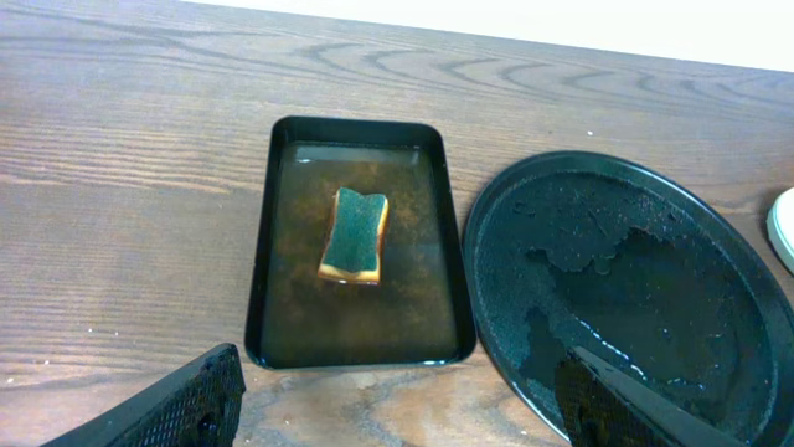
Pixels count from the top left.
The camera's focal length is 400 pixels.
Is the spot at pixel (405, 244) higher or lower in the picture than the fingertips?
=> Higher.
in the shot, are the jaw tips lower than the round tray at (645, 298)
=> Yes.
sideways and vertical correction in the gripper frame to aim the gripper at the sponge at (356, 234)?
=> Left 4.2 cm, down 10.5 cm.
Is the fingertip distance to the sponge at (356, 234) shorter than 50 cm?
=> Yes.
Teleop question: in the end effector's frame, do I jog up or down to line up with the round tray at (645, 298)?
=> Down.
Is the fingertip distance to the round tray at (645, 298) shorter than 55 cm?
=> Yes.
